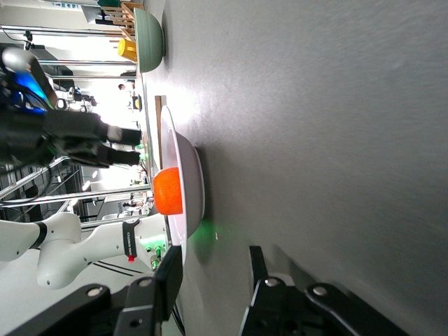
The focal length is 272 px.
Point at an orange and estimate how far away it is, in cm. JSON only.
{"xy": [167, 190], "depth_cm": 33.7}
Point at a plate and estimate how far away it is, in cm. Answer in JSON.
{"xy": [185, 175], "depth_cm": 29.2}
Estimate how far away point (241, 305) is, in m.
0.243
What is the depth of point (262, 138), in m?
0.171
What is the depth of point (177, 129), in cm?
49.6
